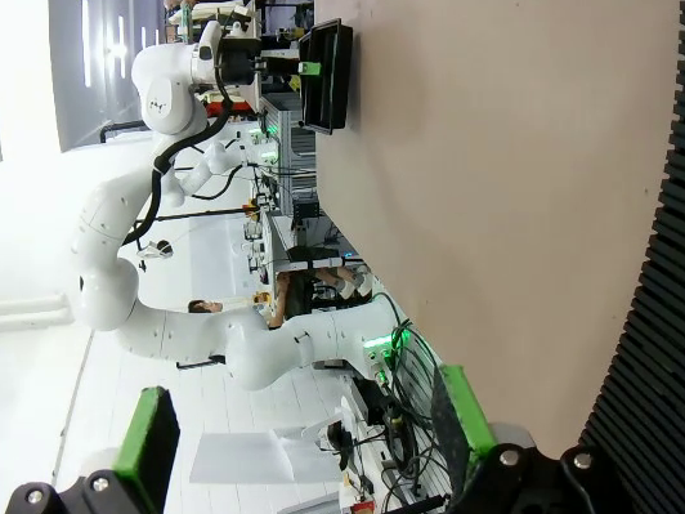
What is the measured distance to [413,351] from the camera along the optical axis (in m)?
0.959

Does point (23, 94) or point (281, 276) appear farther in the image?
point (23, 94)

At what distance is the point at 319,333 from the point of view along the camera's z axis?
1.014m

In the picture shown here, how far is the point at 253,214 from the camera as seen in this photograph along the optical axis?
2915 mm

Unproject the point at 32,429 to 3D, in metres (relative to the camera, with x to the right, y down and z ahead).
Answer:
(-2.358, 1.319, 2.844)

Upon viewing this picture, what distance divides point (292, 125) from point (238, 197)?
2.748ft

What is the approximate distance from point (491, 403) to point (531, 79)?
0.307 metres

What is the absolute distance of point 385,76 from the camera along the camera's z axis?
24.22 inches

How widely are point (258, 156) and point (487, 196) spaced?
7.798ft

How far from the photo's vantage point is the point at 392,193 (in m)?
0.648

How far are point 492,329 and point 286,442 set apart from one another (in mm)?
1006

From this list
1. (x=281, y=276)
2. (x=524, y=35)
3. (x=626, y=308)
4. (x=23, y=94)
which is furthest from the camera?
(x=23, y=94)

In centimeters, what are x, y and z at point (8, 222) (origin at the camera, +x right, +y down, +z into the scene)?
(-304.3, -33.1, 349.2)

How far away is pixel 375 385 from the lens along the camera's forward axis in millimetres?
1224

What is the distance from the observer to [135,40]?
5.877m

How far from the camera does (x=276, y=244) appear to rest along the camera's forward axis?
9.015 ft

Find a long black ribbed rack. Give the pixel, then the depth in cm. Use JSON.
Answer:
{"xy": [684, 268], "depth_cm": 20.1}

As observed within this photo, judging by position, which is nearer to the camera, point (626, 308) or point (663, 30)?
point (663, 30)
